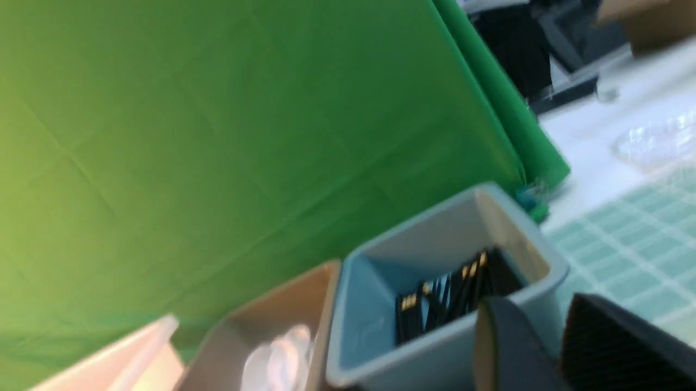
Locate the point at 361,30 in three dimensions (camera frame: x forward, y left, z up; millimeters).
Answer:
(553, -4, 195)

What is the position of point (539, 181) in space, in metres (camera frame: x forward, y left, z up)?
(0.627, -0.230, 0.030)

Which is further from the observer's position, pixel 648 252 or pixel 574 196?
pixel 574 196

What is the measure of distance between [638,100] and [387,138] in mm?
418

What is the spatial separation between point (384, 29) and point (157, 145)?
0.967ft

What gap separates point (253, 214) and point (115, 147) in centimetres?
17.6

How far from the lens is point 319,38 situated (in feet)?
1.809

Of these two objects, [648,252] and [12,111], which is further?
[12,111]

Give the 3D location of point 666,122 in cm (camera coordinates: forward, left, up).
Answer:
(63.8, -39.7, 10.6)

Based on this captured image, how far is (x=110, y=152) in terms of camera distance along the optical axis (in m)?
0.577

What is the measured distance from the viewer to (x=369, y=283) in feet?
1.970

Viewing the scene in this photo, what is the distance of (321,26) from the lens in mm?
547

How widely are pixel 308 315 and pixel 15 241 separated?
14.66 inches

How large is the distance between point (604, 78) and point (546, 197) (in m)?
0.420

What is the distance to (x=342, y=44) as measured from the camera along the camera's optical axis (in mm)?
557

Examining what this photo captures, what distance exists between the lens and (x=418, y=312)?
568 millimetres

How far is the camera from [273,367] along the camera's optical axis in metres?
0.581

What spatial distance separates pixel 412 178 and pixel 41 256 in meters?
0.476

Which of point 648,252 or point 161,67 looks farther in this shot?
point 161,67

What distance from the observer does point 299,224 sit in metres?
0.637

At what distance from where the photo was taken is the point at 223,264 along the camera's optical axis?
64.8cm
